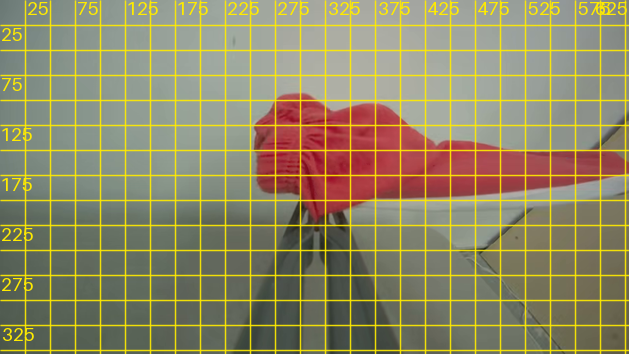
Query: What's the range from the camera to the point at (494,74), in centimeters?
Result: 49.0 centimeters
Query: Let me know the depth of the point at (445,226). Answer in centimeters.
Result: 82.2 centimeters
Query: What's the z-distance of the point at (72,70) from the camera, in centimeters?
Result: 28.6 centimeters
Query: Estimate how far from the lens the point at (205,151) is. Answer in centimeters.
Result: 40.3 centimeters
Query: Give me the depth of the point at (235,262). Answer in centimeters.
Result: 34.2 centimeters
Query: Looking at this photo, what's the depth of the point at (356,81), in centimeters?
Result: 40.9 centimeters
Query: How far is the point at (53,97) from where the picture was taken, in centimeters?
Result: 29.6 centimeters
